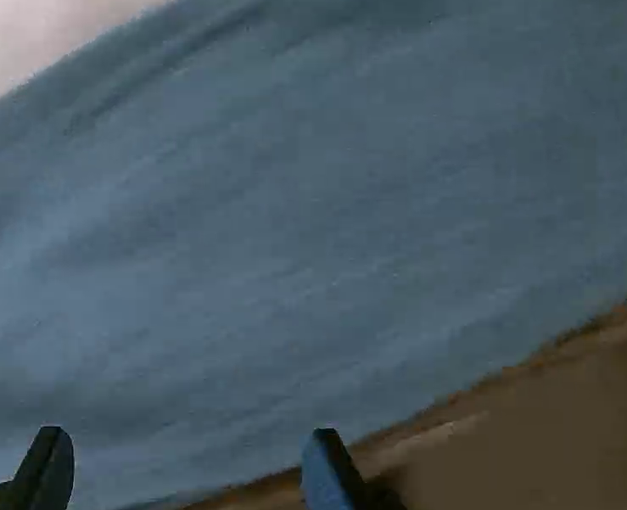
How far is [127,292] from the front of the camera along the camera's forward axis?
0.191 metres

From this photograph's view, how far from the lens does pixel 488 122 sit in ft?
0.628

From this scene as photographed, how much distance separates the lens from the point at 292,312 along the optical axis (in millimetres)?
194

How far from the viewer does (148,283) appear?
0.191 meters

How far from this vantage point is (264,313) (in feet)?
0.633

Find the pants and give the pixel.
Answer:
(233, 204)

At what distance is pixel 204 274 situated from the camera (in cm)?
19.1

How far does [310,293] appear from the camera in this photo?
0.194 meters
